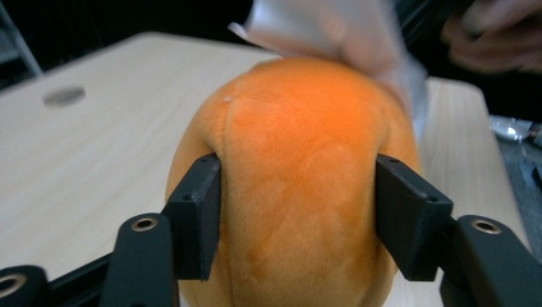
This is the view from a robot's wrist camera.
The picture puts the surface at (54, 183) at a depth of 24.8 cm.
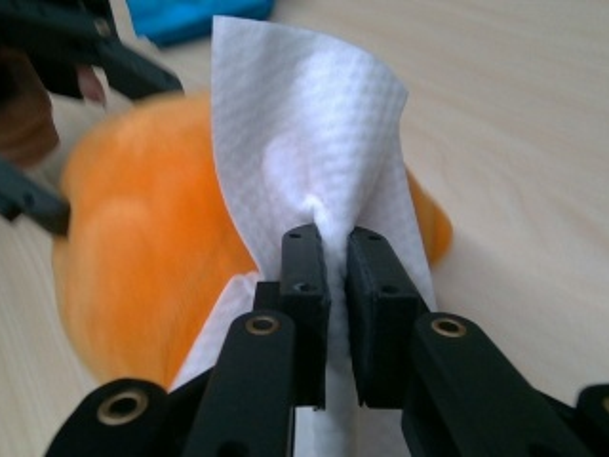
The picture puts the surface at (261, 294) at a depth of 8.5 cm.
